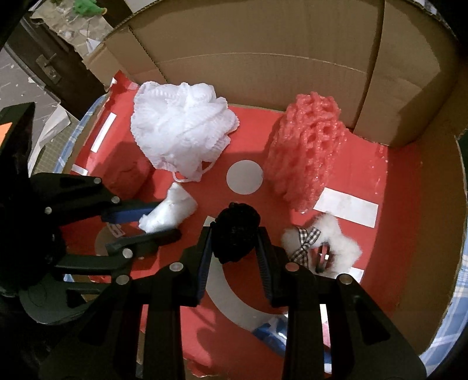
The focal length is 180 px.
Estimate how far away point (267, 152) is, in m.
0.158
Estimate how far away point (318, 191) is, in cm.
10.7
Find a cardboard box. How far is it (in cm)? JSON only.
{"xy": [263, 53], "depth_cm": 10.9}
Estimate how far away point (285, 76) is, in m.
0.123
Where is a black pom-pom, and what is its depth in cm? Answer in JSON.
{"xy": [235, 231], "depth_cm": 10.8}
